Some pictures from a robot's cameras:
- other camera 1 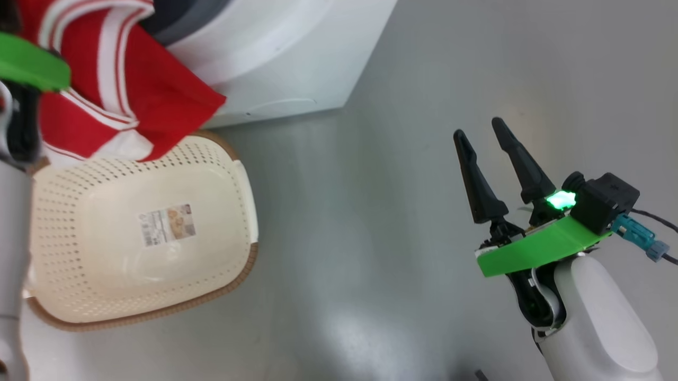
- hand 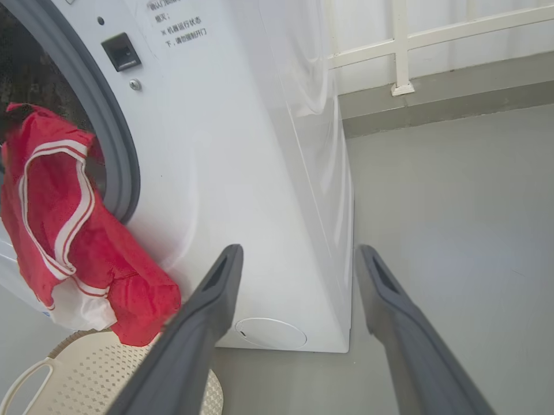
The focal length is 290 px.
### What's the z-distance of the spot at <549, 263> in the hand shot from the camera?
410 millimeters

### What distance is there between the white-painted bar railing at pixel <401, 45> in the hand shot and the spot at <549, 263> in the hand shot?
622 millimeters

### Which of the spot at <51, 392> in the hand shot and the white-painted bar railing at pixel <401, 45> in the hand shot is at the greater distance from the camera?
the white-painted bar railing at pixel <401, 45> in the hand shot

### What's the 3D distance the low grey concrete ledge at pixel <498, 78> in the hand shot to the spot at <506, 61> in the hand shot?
118 millimeters

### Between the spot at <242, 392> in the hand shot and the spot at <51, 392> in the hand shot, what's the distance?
285 millimeters

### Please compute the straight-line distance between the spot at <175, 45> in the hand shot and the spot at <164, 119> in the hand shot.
63 millimeters

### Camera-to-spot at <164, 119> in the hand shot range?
210 millimeters

